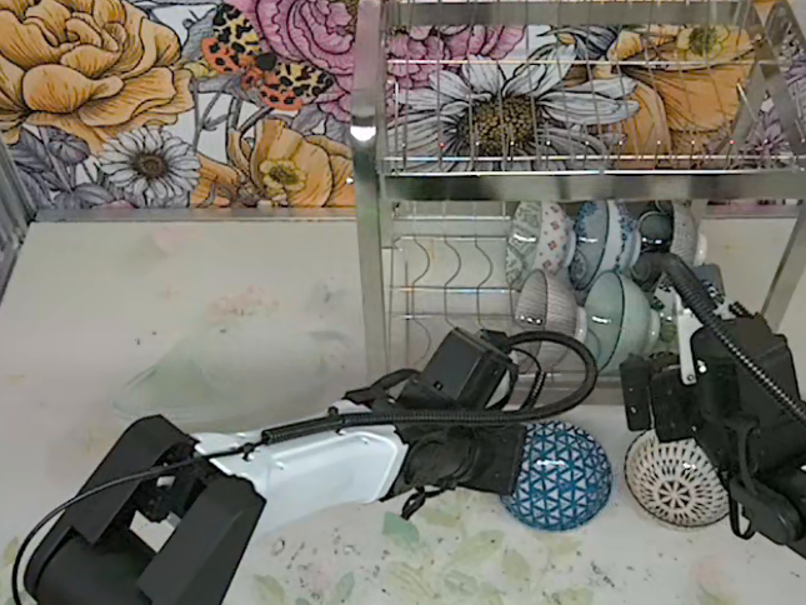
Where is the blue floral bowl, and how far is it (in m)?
(596, 220), 1.135 m
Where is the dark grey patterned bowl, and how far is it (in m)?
(652, 233), 1.141 m
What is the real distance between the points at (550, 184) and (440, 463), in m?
0.324
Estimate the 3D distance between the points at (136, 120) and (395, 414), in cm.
63.2
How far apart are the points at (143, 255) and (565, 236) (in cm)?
53.0
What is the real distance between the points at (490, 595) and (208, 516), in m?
0.474
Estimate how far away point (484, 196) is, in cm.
90.1
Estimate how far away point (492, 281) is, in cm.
112.3
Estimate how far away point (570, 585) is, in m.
0.917
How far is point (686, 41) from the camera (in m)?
1.077
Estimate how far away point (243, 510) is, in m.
0.507
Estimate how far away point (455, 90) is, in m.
1.125
